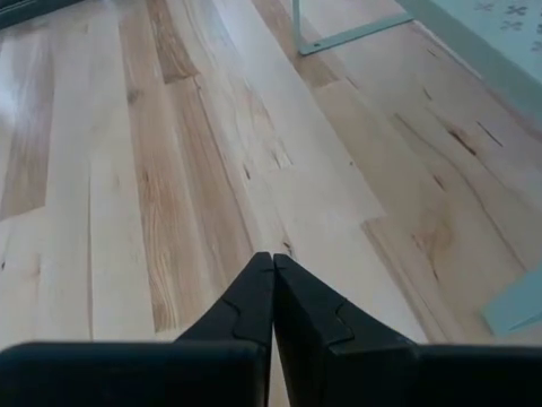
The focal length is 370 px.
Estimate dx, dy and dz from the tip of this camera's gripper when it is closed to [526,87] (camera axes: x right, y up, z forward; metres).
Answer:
(0.085, 0.058, 0.022)

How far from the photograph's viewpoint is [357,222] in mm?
256

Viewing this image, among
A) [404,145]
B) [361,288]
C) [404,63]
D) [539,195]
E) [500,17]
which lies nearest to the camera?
[500,17]

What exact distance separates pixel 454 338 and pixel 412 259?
0.049 metres

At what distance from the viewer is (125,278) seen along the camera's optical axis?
0.833ft

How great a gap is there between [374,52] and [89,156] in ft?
0.940

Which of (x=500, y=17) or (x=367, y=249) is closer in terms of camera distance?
(x=500, y=17)

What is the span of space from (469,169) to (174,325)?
22.7 centimetres

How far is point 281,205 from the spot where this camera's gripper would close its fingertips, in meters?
0.164

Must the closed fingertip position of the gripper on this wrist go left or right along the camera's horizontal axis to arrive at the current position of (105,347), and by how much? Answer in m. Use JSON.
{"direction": "left", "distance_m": 0.017}

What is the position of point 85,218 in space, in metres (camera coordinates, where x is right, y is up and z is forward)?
(-0.154, -0.013, 0.291)

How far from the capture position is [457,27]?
0.498 ft

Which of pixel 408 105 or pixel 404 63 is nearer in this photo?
pixel 408 105

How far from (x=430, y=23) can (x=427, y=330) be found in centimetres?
15.7

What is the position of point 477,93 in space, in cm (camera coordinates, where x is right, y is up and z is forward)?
(16.3, 8.8, 30.8)

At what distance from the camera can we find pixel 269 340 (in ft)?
0.205

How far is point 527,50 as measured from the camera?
0.444ft

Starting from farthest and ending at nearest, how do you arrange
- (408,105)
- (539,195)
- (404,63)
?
1. (404,63)
2. (408,105)
3. (539,195)

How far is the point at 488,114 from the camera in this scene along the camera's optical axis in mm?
294

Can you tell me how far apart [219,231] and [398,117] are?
0.559 ft

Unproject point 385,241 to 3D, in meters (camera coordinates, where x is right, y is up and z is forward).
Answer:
(0.074, -0.025, 0.246)

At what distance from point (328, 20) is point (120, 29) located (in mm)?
266

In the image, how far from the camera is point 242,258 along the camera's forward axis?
252 mm

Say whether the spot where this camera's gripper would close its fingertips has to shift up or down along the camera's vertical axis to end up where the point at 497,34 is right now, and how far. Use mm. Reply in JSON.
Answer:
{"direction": "up", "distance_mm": 81}

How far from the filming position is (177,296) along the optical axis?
0.241 m

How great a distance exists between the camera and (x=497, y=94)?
1.001ft

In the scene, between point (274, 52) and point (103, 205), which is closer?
point (103, 205)
